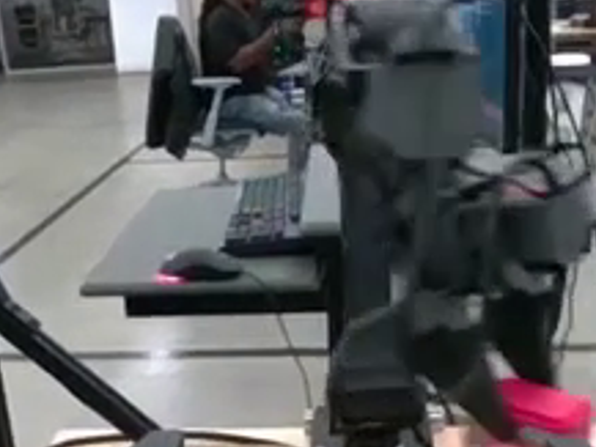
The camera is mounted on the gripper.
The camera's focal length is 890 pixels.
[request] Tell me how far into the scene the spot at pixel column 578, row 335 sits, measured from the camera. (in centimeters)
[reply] Estimated at 311.7cm.
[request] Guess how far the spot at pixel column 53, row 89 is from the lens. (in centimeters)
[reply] Close to 532.6cm.
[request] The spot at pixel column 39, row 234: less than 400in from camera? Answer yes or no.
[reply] yes
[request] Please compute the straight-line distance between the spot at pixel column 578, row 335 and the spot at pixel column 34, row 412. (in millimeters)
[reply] Best guess: 1858mm.
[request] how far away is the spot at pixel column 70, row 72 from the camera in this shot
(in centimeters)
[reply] Close to 544.5cm.
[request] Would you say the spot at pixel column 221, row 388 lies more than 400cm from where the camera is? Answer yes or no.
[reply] no
